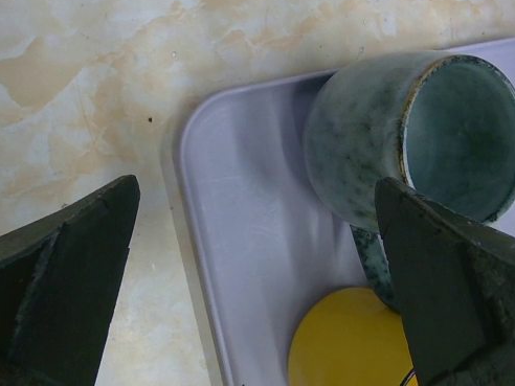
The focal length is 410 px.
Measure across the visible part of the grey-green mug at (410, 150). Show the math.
Actual span ≈ 10.1 cm
Opposite edges: (337, 215), (500, 71)
Apparent span = √((500 − 337)² + (215 − 71)²) = 217 px
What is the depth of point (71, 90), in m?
0.197
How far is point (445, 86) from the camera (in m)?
0.207
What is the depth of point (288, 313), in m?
0.238
